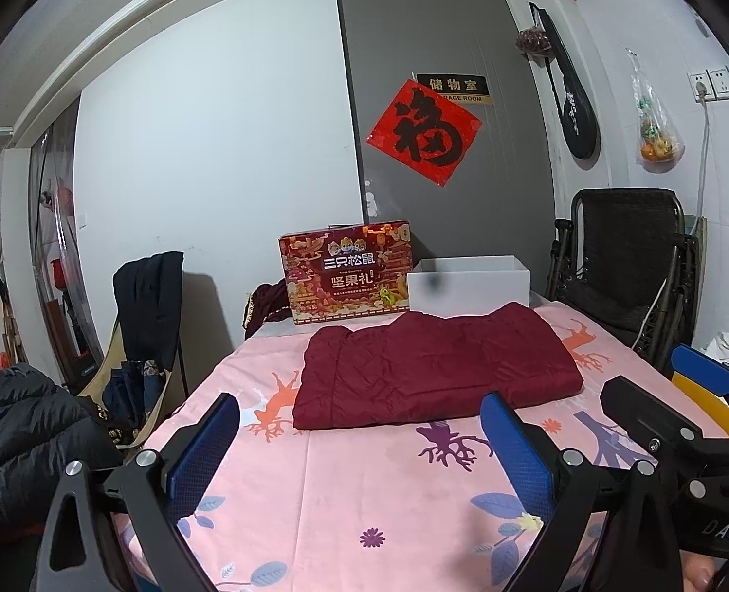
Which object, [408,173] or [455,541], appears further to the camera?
[408,173]

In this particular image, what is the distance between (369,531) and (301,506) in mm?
89

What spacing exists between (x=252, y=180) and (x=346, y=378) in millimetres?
922

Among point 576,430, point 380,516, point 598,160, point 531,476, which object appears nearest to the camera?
point 531,476

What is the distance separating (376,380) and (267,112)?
3.564 ft

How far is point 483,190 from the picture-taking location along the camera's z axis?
1042 millimetres

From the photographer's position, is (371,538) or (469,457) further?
(469,457)

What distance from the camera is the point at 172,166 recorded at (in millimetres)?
1039

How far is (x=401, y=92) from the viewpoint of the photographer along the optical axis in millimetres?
957

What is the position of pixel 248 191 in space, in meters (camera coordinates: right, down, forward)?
(-0.452, -0.412, 1.066)

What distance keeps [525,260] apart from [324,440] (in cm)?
106.0

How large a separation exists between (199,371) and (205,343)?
16.8 cm

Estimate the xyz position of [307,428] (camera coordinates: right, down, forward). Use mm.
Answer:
(-88, 205, 426)

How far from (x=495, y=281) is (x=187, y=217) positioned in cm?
120.1

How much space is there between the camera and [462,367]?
444 mm

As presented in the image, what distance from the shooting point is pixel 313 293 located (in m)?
0.95

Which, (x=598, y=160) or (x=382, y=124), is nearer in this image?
(x=598, y=160)

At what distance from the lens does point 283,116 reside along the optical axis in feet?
3.23

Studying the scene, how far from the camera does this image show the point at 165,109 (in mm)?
963

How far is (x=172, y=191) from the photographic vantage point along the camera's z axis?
1.07 m

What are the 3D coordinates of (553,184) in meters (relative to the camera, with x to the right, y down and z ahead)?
(0.779, -0.471, 1.003)

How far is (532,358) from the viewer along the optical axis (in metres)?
0.46

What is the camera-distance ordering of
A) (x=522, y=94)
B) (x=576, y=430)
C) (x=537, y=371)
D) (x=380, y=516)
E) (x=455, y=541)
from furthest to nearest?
(x=522, y=94)
(x=537, y=371)
(x=576, y=430)
(x=380, y=516)
(x=455, y=541)
